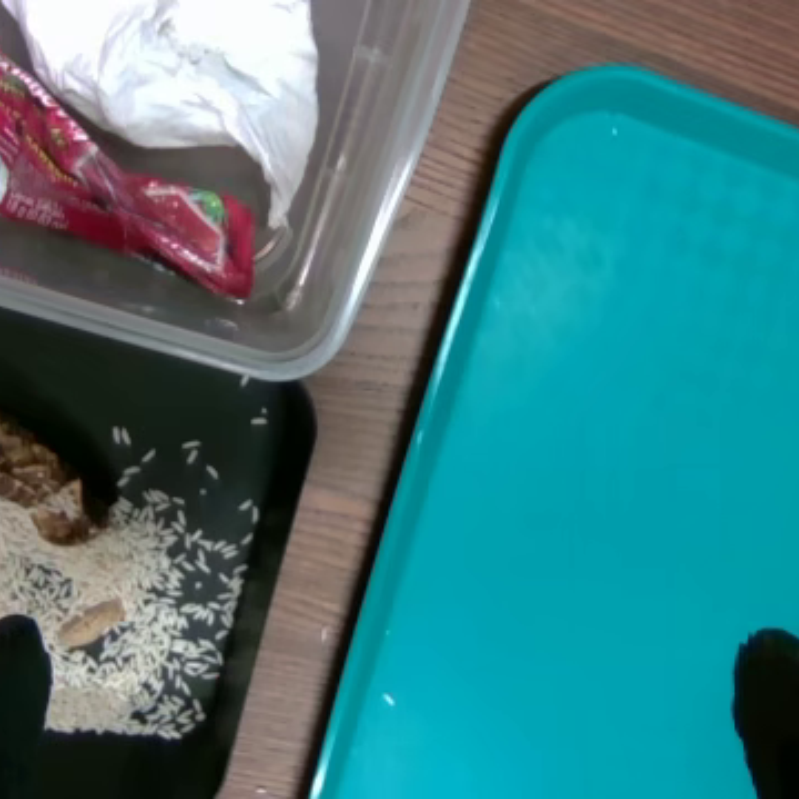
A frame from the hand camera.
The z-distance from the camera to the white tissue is 24.1 cm.
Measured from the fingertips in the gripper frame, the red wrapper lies 10.7 cm to the left, 3.4 cm up and 16.9 cm forward.
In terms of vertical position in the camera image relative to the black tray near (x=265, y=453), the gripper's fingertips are further down.
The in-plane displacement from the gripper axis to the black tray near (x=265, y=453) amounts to 5.3 cm to the left and 7.7 cm down.
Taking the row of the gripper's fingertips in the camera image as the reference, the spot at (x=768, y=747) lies below it.
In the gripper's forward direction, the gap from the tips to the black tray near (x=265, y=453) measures 18.5 cm.
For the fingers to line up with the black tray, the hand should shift 5.3 cm to the left.
